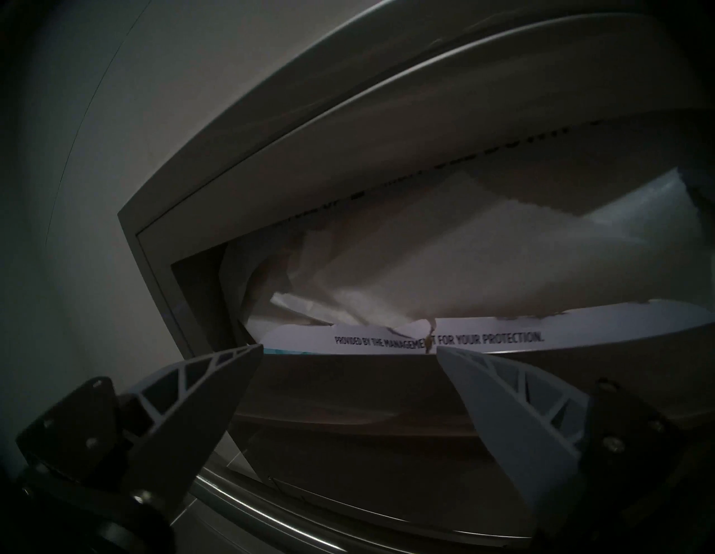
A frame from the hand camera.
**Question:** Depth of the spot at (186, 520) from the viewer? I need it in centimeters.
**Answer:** 95.8 cm

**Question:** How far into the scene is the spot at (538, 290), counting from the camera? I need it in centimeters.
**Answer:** 11.0 cm

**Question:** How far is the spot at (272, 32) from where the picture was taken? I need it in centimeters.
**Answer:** 10.0 cm

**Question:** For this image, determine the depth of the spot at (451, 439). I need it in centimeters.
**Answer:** 15.1 cm

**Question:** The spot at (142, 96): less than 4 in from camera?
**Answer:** no

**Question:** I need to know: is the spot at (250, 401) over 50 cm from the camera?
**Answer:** no

